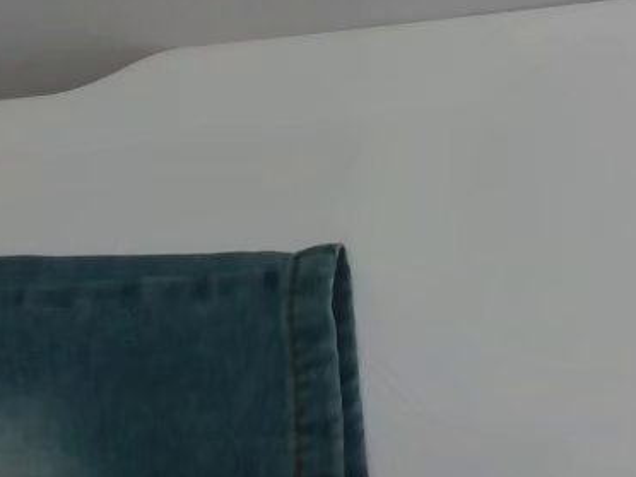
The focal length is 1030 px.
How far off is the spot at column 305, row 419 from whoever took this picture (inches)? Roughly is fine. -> I'd estimate 14 inches.
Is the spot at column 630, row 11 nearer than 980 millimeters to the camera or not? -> yes
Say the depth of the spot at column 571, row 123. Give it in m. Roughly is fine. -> Looks like 0.43 meters.
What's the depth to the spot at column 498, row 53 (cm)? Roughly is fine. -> The depth is 47 centimeters.
